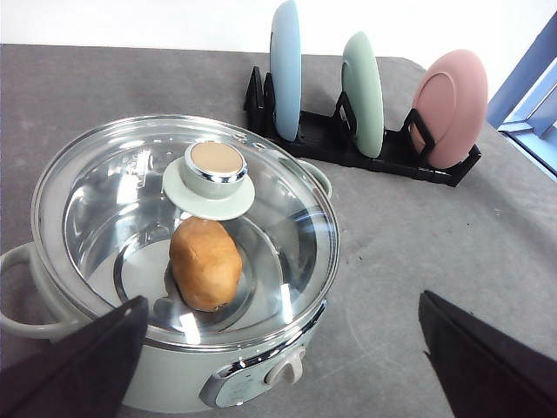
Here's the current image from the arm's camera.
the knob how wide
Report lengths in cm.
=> 6.7
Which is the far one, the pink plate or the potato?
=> pink plate
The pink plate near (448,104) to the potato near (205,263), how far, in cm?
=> 50.9
